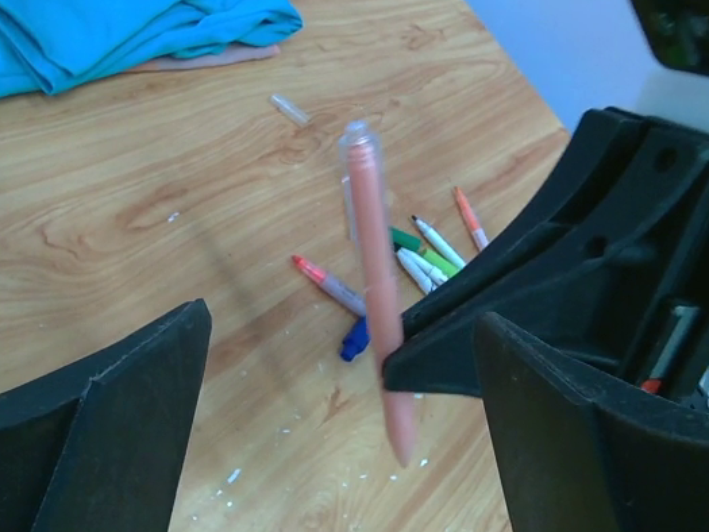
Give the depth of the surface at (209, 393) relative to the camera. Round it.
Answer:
28 centimeters
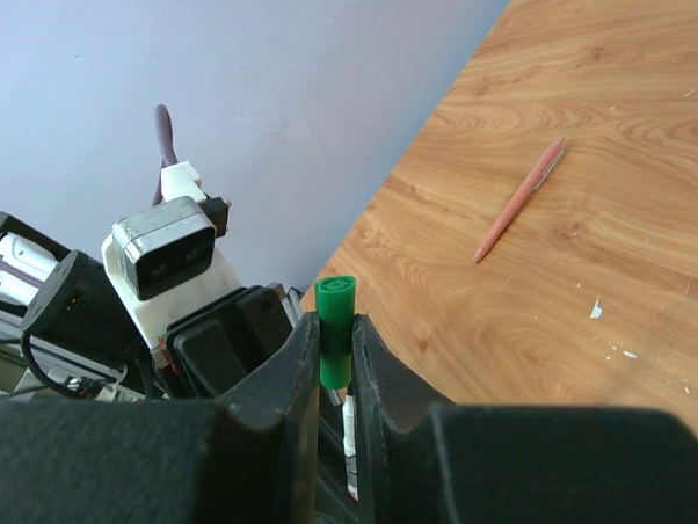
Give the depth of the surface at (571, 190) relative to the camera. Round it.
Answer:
40 centimeters
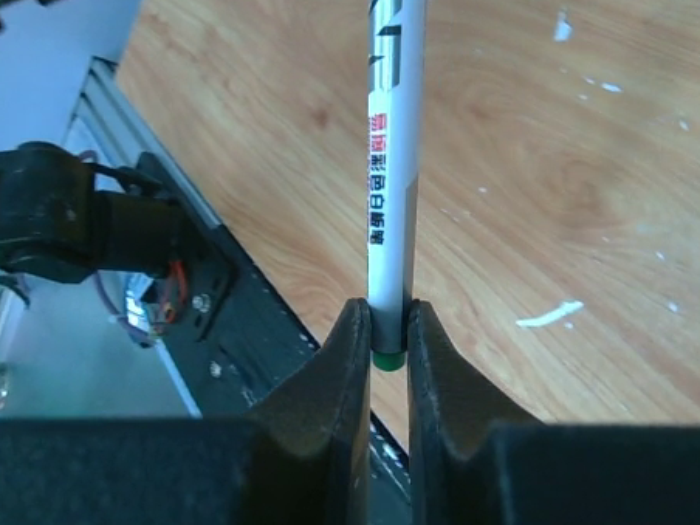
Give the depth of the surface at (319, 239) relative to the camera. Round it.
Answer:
39 centimeters
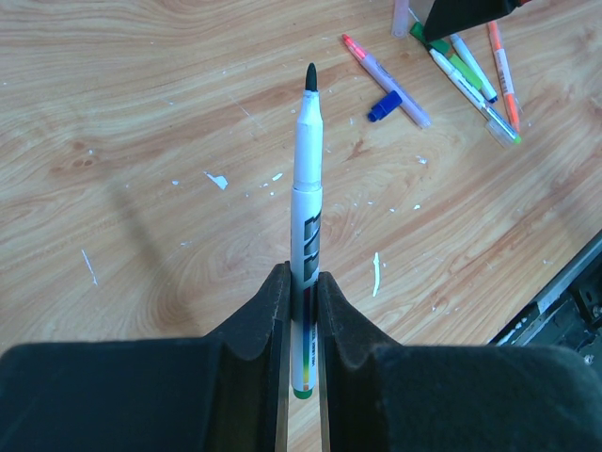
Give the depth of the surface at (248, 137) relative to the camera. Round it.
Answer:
26 centimeters
